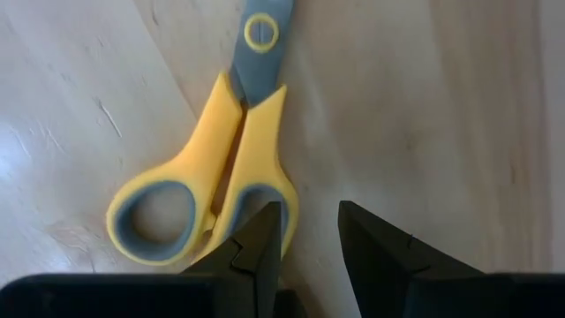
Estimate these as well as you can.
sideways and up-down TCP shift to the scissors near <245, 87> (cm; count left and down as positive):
2.3, -4.6
